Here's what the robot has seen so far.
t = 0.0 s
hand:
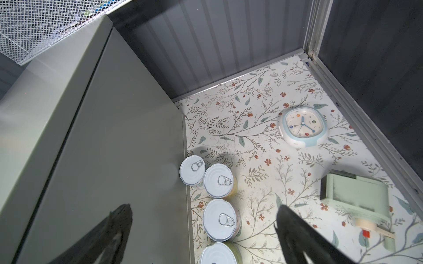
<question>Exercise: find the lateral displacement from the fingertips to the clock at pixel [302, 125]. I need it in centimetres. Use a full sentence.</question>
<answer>The left/right gap between the gripper fingers and the clock at pixel [302, 125] measures 25.3 cm right.</answer>
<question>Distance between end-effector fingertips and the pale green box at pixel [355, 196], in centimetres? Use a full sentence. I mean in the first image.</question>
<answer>The pale green box at pixel [355, 196] sits 32.1 cm from the gripper's fingertips.</answer>
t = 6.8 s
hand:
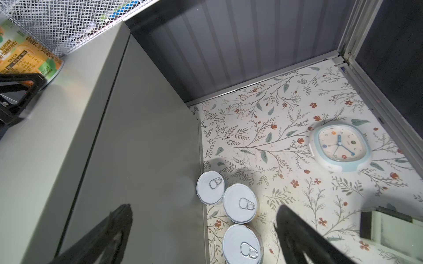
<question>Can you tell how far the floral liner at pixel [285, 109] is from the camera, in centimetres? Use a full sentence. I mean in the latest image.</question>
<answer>The camera depth at the floral liner at pixel [285, 109] is 44.1 cm.</answer>
